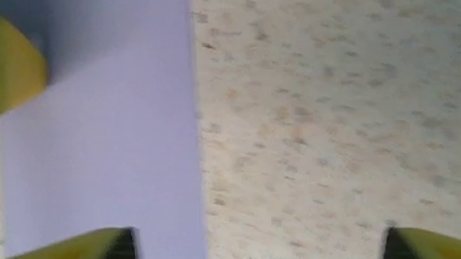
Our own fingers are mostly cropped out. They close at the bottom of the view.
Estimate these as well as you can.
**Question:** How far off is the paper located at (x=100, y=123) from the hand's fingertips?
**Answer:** It measures 5.1 in.

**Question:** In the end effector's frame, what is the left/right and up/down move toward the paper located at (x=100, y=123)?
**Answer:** Move the gripper 2.5 in left and 1.6 in down.

